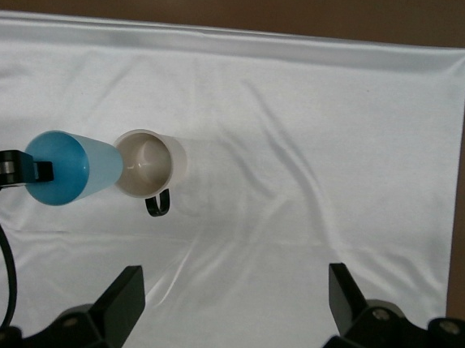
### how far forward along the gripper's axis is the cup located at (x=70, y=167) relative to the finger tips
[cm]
Around 15.1 cm to go.

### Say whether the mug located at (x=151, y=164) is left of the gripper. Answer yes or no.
yes

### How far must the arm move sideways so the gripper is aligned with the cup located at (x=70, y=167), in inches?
Approximately 6.9 in left.

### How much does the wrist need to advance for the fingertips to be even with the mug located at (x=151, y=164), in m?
0.347 m along the approach axis.

